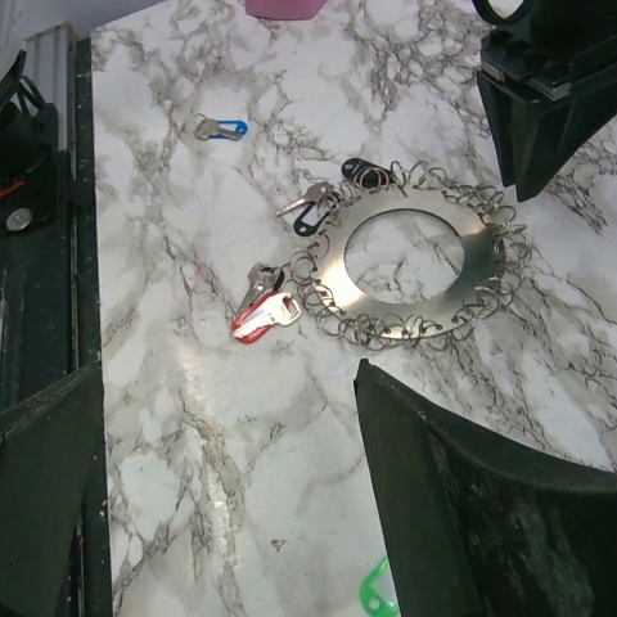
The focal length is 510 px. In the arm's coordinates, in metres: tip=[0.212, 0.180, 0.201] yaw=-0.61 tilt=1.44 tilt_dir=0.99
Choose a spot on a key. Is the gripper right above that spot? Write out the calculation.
Key: at (318, 192)
Spot straight below the gripper: (311, 507)
Offset right in the image ≈ 0.024 m
Offset up in the image ≈ 0.254 m
Image right, in the arm's axes = (cos(yaw), sin(yaw)) = (cos(-0.61), sin(-0.61)) = (0.820, -0.573)
Image up, in the arm's axes = (-sin(yaw), cos(yaw)) = (0.573, 0.820)
Move = offset right × image right + offset up × image up = 0.024 × (0.820, -0.573) + 0.254 × (0.573, 0.820) = (0.165, 0.195) m
New position = tip + move = (0.212, 0.180) + (0.165, 0.195) = (0.377, 0.375) m
Distance to move = √(0.165² + 0.195²) = 0.255 m
Lined up (within 0.02 m)? 0.255 ≥ 0.02, so no
